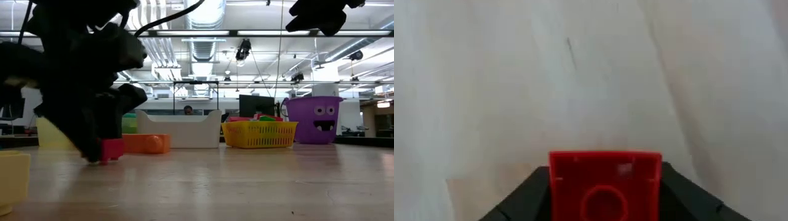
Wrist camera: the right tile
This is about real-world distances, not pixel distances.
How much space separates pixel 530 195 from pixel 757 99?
3.61 inches

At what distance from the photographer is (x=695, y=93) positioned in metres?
0.123

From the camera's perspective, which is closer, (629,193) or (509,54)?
(629,193)

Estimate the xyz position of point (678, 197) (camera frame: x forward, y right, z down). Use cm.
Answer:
(7.9, 2.1, 2.1)

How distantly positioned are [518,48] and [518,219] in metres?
0.072

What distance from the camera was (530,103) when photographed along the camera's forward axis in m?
0.118

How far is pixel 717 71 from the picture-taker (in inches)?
4.91

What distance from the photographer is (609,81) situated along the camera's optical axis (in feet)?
0.397

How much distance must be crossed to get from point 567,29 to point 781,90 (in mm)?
82

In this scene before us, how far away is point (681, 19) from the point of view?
0.417 feet

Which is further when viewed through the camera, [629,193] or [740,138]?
[740,138]

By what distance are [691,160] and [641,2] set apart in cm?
6.2

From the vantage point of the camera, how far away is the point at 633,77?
0.400 feet

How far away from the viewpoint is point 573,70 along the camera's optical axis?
0.397 feet

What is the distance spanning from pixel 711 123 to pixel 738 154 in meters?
0.015

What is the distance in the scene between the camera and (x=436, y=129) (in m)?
0.114

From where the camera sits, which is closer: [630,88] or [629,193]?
[629,193]

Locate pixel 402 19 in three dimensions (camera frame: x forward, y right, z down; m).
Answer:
(0.120, -0.072, -0.035)

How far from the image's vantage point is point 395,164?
0.111m

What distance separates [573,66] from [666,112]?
0.038 metres

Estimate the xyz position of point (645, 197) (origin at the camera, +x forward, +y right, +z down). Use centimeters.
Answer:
(9.3, 1.6, 2.5)
